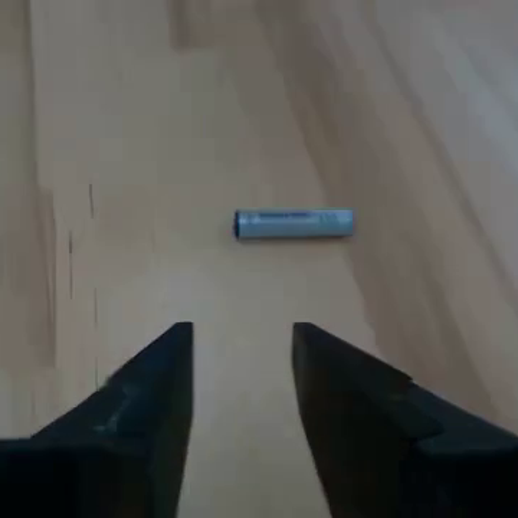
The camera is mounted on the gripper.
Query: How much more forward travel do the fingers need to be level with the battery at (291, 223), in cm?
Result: approximately 7.2 cm
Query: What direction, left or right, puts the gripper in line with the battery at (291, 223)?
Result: right
